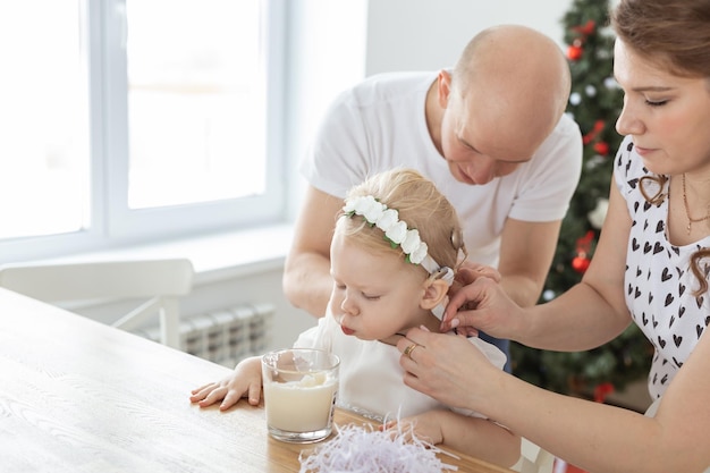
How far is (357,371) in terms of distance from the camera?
5.08 ft

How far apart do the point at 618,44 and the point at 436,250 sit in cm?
44

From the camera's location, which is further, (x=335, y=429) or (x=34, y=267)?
(x=34, y=267)

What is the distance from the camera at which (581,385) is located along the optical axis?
3670 millimetres

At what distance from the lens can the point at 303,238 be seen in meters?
2.12

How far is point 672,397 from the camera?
133cm

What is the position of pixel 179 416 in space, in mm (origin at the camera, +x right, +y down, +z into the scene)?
(-266, 273, 1356)

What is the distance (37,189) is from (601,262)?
2041 mm

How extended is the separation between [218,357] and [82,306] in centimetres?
60

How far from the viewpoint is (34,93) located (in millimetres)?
2998

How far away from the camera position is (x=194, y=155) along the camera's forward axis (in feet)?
11.8

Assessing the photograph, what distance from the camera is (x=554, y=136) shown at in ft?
6.91

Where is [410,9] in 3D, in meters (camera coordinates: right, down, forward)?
(0.23, -0.93, 3.68)

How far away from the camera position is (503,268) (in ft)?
7.15

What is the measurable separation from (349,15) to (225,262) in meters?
1.15

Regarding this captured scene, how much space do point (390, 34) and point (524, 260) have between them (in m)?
1.74

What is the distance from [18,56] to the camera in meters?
2.94

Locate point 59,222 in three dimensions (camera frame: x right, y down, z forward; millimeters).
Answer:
(-1037, -48, 3141)

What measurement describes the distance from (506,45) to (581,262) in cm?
178

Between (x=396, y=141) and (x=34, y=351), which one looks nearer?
(x=34, y=351)

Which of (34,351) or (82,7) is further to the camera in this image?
(82,7)

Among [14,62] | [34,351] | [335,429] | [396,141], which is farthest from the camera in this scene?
[14,62]

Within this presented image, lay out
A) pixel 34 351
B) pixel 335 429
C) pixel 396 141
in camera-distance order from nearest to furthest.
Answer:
pixel 335 429 → pixel 34 351 → pixel 396 141
